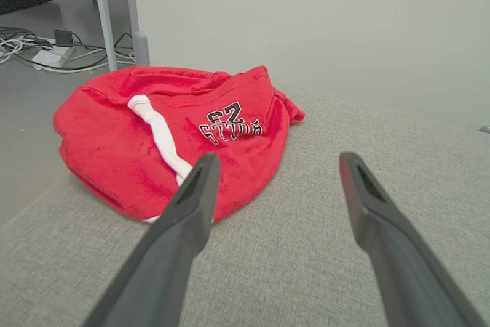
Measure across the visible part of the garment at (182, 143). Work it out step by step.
True span ≈ 17.9 cm
Endpoints: (62, 143), (285, 143)
Span in pixels = 285 − 62 = 223 px
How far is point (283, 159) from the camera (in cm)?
28.6
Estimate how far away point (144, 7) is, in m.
0.84
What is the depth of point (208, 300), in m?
0.17
